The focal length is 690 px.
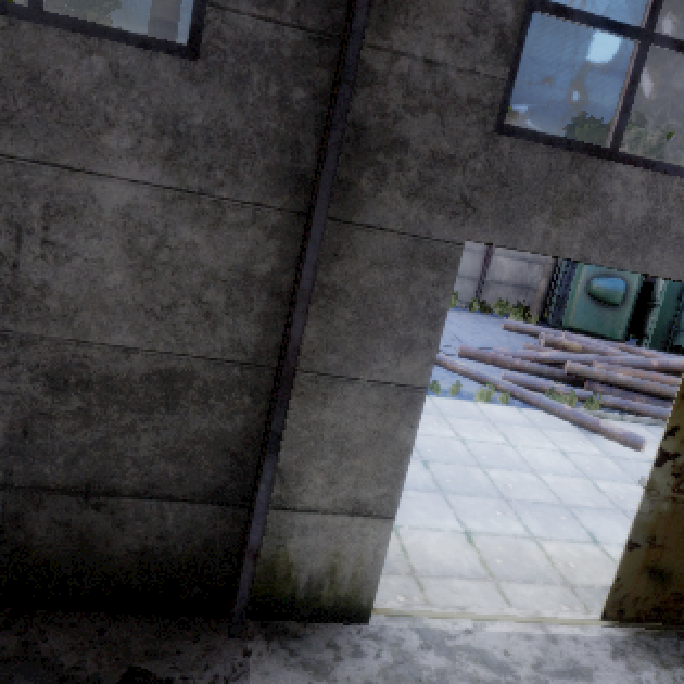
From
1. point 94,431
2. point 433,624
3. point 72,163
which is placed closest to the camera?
point 72,163

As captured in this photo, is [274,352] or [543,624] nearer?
[274,352]

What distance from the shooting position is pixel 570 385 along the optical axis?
1705 centimetres

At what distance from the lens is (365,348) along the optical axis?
604 centimetres

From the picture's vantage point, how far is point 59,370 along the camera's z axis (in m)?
5.65

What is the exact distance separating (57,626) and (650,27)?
23.5 feet

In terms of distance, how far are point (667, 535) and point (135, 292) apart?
6098 mm

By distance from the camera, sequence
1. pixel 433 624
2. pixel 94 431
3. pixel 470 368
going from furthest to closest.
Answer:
pixel 470 368 > pixel 433 624 > pixel 94 431

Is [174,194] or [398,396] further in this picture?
[398,396]

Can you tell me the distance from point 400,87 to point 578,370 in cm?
1245

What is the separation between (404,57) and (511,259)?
766 inches

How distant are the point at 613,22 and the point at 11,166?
4.87 m

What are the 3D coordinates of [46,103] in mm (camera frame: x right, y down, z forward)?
(-2122, -1739, 5012)

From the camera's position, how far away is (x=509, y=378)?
15716mm

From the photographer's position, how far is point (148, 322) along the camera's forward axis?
5.65m

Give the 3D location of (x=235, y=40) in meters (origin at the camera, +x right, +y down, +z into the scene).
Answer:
(-0.78, -2.25, 5.08)

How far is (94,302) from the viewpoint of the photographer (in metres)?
5.53

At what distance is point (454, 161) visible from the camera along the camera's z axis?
18.5 feet

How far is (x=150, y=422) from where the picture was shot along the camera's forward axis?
19.4ft

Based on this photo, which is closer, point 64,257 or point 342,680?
point 64,257

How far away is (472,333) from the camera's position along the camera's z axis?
2018cm

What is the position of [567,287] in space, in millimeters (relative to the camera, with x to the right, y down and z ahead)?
(7179, -1768, 21675)

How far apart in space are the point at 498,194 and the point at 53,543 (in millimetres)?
4831
